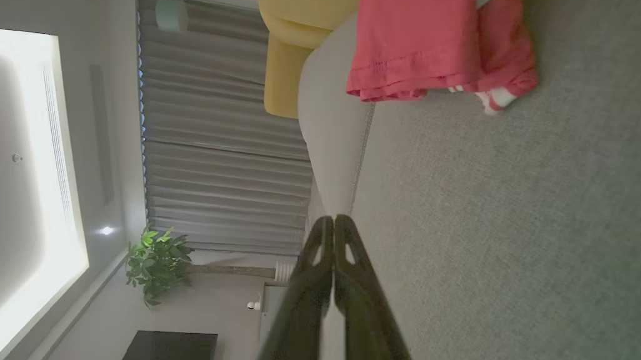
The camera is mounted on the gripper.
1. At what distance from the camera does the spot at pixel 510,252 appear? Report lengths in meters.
Depth: 0.14 meters.
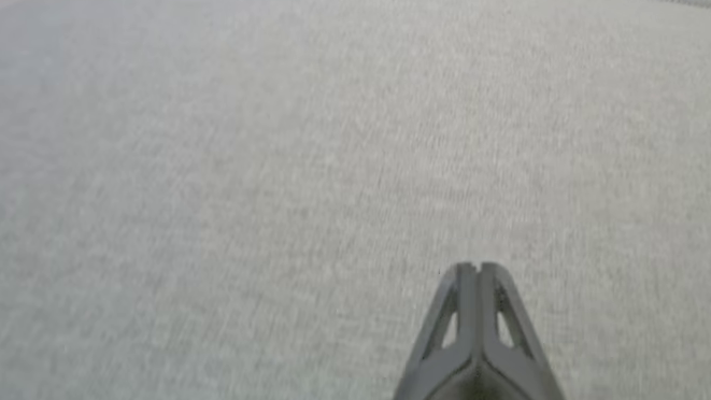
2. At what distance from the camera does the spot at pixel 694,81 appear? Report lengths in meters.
Depth: 0.26 meters.
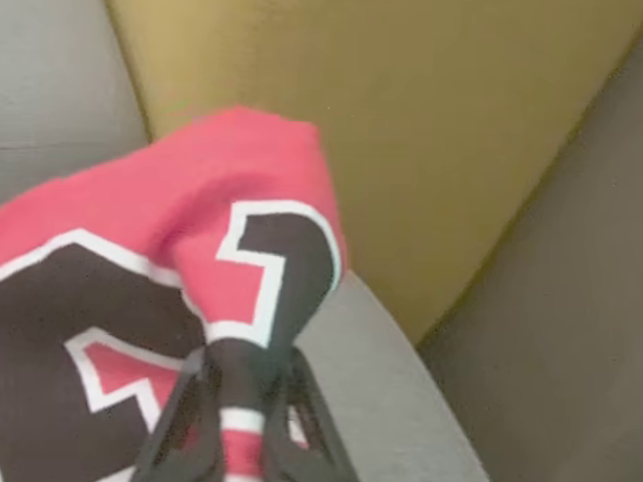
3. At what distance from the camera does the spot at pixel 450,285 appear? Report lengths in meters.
Depth: 0.62 meters.
